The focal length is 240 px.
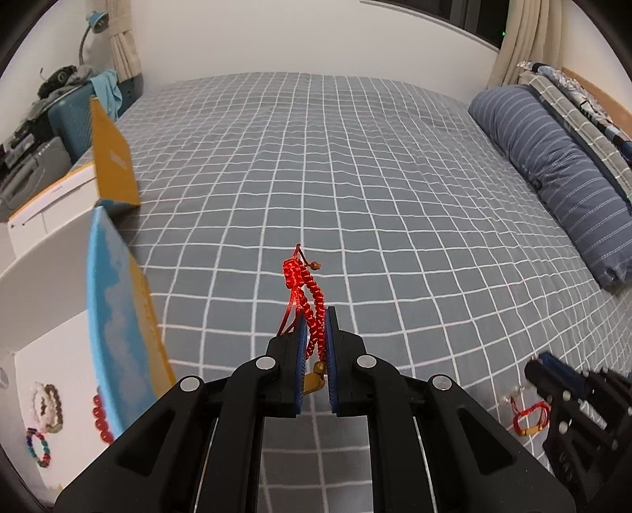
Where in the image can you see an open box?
(59,379)

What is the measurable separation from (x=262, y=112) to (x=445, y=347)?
27.90 inches

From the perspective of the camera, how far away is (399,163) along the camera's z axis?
46.8 cm

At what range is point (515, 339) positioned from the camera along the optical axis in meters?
0.218

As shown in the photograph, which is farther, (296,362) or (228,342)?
(228,342)

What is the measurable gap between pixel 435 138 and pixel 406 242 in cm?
50.0

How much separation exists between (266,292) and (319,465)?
0.585ft

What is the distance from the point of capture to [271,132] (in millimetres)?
515

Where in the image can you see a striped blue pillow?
(561,174)

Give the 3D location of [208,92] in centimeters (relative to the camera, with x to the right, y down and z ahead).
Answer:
(-37.9, -60.0, 66.3)

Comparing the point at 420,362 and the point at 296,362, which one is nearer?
the point at 296,362

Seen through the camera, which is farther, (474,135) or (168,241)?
(474,135)

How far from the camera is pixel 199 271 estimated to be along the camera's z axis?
255mm

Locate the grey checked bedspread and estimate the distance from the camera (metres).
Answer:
(356, 178), 0.409 metres

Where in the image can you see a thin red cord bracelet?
(529, 418)

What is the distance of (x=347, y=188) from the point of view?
38.3 cm

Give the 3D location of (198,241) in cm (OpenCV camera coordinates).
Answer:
(-14.6, -2.3, 28.4)

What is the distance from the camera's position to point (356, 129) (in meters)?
0.556

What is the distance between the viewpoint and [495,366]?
0.653 ft

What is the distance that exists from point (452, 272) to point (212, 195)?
1.209 ft

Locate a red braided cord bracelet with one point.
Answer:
[304,288]

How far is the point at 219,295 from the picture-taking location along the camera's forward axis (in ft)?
0.783
